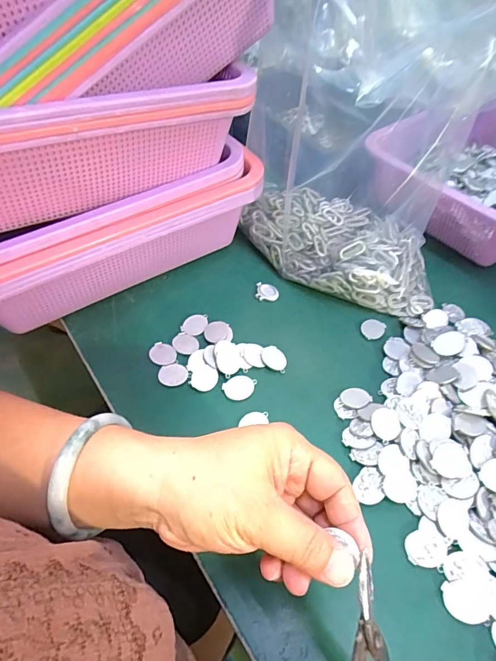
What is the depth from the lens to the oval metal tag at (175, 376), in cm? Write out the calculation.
Edge pixels: (157, 375), (188, 375)
True span across the line of sight ≈ 2.7 cm
Span in the image = 188 - 157 = 31 px
Focal length ≈ 400 px
Depth = focal length · true span / span in the image = 400 · 2.7 / 31 = 34.8 cm
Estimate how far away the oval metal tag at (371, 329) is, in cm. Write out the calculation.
Edge pixels: (359, 329), (385, 329)
True span across the line of sight ≈ 2.5 cm
Span in the image = 385 - 359 = 26 px
Depth = focal length · true span / span in the image = 400 · 2.5 / 26 = 38.5 cm
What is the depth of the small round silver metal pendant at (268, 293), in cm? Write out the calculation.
Edge pixels: (254, 295), (279, 295)
True span across the line of sight ≈ 2.5 cm
Span in the image = 279 - 254 = 25 px
Depth = focal length · true span / span in the image = 400 · 2.5 / 25 = 40.0 cm
